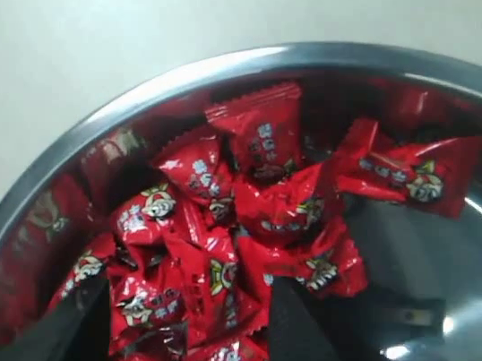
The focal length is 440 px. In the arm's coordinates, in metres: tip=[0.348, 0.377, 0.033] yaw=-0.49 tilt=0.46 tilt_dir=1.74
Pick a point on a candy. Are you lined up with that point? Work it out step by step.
Candy: pixel (260, 120)
Spot straight below the gripper: (203, 296)
Offset right in the image ≈ 0.015 m
Offset up in the image ≈ 0.053 m
Image right, in the arm's axes = (cos(yaw), sin(yaw)) = (cos(-0.49), sin(-0.49)) = (0.882, -0.471)
Image up, in the arm's axes = (-sin(yaw), cos(yaw)) = (0.471, 0.882)
Move = offset right × image right + offset up × image up = 0.015 × (0.882, -0.471) + 0.053 × (0.471, 0.882) = (0.038, 0.040) m
Goal = tip + move = (0.348, 0.377) + (0.038, 0.040) = (0.386, 0.417) m
Distance to move = √(0.038² + 0.040²) = 0.055 m
Lined up (within 0.02 m)? 0.055 ≥ 0.02, so no
